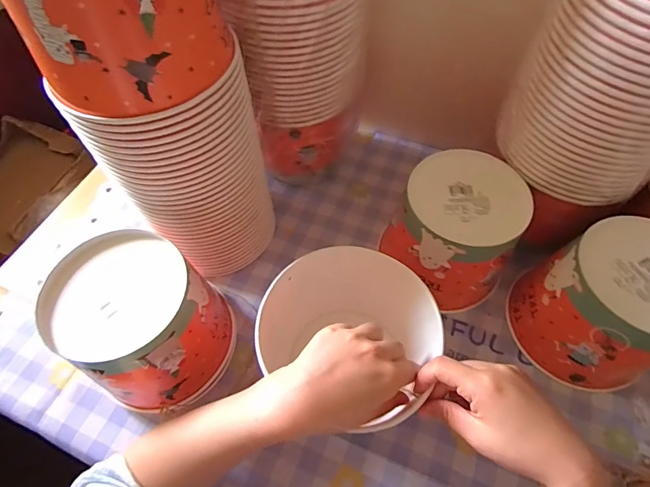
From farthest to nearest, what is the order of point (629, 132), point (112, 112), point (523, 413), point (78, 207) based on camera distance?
point (78, 207) → point (629, 132) → point (112, 112) → point (523, 413)

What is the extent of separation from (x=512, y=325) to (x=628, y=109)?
262 millimetres

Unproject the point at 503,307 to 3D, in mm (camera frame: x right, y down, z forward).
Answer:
(228, 82, 494)

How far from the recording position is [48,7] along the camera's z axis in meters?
0.242

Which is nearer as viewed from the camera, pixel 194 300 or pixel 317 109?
pixel 194 300

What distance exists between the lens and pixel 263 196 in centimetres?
51.1

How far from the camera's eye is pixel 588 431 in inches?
16.63

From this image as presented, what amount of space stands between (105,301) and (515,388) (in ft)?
1.136

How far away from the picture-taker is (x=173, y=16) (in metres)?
0.268

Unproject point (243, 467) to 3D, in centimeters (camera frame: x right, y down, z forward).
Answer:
(-8.5, 23.2, 39.8)

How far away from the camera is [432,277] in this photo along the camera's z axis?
1.454 ft

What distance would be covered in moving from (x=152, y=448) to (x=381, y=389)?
0.196 m

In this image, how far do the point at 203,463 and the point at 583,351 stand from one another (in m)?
0.375

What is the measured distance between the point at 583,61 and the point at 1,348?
684 mm

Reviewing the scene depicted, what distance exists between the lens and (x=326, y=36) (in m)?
0.398

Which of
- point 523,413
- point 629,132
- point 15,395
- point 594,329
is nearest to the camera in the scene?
point 523,413

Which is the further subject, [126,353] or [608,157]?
[608,157]

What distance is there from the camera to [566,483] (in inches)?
9.89

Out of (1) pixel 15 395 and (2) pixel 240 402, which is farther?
(1) pixel 15 395

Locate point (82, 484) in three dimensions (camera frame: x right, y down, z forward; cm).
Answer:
(-20.7, 20.7, 32.7)

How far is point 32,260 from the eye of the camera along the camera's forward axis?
1.751 ft

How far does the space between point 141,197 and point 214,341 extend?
0.545 feet

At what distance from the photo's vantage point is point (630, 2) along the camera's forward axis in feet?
0.897
